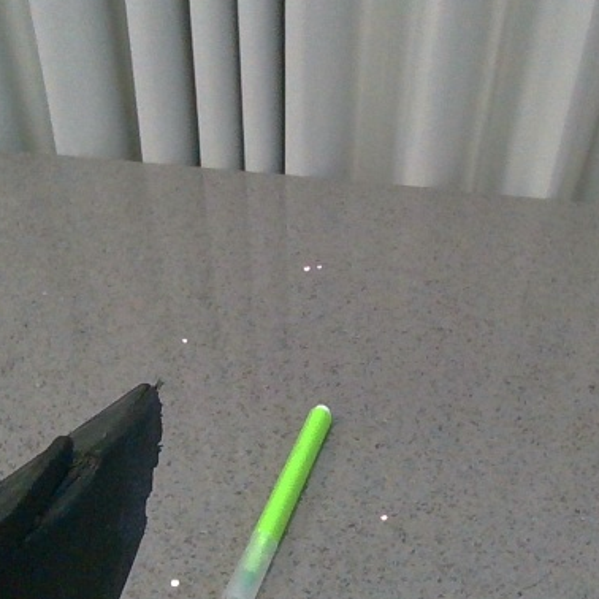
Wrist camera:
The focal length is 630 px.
Query: To have my jaws aim straight at the green marker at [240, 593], which way in my camera view: up or down?
1) down
2) up
Result: 1
Query: Along the approach axis only, how far from the fingertips to the green marker?
1) 54mm
2) 112mm
3) 231mm
4) 26mm
Result: 2
Query: Left or right of the gripper: the green marker?
1) left
2) right
Result: 1
